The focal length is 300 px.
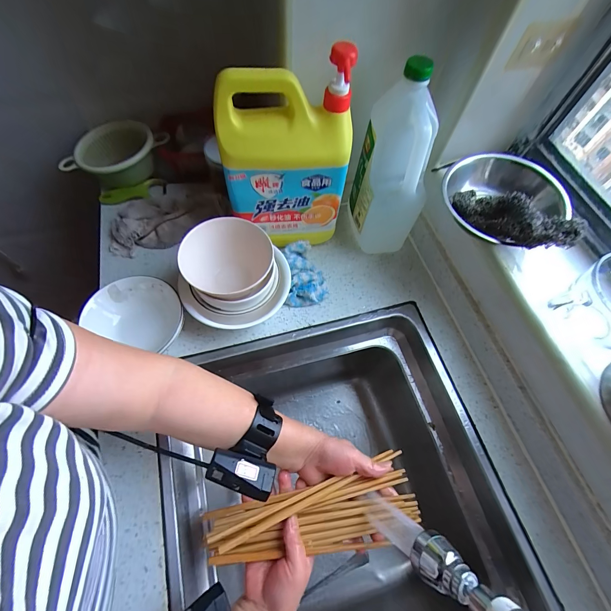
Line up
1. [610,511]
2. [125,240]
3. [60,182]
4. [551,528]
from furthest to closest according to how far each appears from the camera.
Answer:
[60,182], [125,240], [551,528], [610,511]

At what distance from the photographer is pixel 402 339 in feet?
1.766

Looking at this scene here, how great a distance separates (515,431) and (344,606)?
0.409 metres

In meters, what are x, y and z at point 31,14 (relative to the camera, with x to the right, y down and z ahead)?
(-0.399, -0.423, 0.441)

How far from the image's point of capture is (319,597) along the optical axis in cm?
52.8

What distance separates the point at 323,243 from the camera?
576 mm

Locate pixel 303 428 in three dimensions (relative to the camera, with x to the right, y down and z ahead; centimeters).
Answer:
(-0.3, 15.3, 37.6)

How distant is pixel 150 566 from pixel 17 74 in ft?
2.569

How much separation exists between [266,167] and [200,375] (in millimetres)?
279

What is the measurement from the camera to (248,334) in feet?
1.608

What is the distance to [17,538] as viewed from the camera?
0.166 metres

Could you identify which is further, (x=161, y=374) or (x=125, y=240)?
(x=125, y=240)

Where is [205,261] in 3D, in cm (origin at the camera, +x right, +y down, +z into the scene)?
(-15.8, -6.9, 47.8)

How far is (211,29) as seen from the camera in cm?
44.7

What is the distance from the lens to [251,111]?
1.284ft

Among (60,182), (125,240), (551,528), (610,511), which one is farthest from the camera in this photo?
(60,182)

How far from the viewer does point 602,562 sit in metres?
0.358

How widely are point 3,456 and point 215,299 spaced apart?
0.937ft

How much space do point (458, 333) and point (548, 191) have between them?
23.5 centimetres

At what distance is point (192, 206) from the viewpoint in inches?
21.88

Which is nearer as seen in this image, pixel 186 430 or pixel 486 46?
pixel 186 430

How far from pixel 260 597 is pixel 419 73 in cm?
63.9
